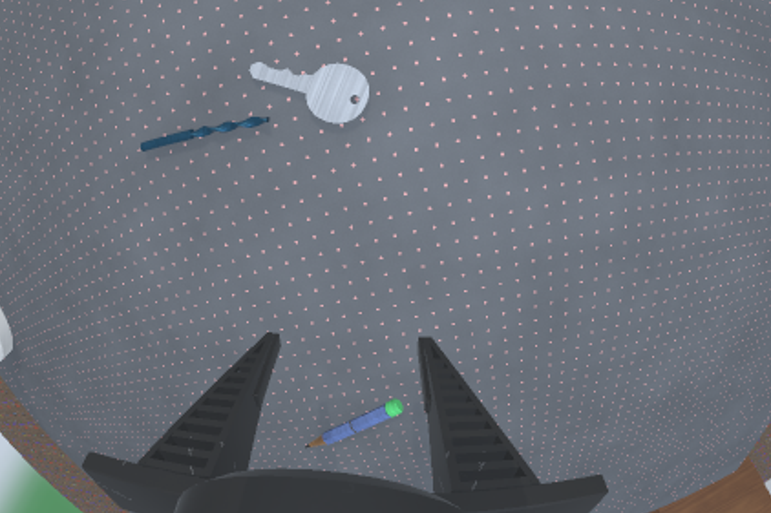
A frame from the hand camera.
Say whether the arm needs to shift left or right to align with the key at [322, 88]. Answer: left
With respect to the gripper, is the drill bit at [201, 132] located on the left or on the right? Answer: left
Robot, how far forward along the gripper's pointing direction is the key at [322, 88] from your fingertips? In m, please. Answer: 0.056 metres
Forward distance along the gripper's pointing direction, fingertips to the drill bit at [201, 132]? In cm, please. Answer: 5.7 centimetres
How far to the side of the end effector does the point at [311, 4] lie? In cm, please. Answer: left 1.7 centimetres
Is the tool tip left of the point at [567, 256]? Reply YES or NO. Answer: YES
